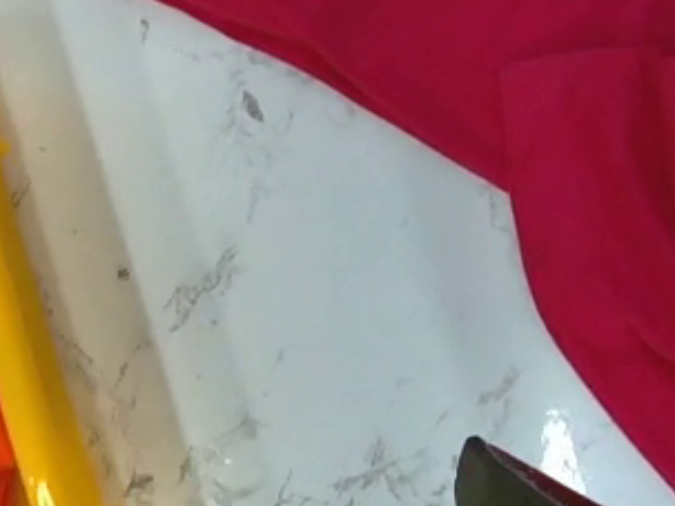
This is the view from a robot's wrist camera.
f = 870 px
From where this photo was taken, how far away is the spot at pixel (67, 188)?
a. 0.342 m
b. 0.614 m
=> a. 0.342 m
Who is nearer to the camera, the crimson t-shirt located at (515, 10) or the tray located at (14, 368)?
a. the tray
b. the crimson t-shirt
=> a. the tray
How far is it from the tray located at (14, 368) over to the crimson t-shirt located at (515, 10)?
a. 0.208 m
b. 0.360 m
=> a. 0.208 m
